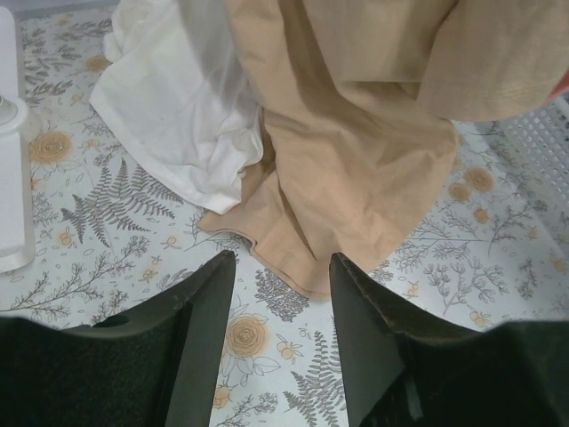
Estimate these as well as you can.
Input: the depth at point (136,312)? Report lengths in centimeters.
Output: roughly 8.5 cm
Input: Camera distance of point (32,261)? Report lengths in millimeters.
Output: roughly 343 mm
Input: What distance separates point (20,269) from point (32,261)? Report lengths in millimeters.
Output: roughly 13 mm
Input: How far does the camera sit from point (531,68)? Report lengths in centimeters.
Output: roughly 19.7 cm
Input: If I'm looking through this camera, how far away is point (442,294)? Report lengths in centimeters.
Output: roughly 38.3 cm
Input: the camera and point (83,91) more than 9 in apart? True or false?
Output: true
